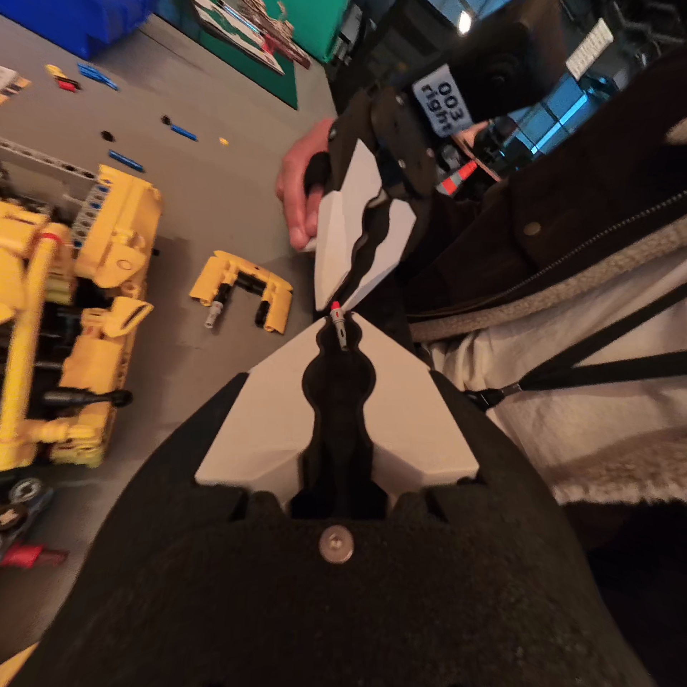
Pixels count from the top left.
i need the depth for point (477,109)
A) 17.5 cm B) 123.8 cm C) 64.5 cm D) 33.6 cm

A

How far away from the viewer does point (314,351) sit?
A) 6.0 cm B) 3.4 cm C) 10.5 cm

C

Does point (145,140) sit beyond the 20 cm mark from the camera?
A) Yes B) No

A

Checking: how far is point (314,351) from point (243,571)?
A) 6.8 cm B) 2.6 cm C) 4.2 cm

A

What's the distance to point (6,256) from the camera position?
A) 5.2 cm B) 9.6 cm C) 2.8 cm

B

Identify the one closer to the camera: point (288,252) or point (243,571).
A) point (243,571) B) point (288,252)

A

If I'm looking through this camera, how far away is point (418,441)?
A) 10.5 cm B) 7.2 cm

B

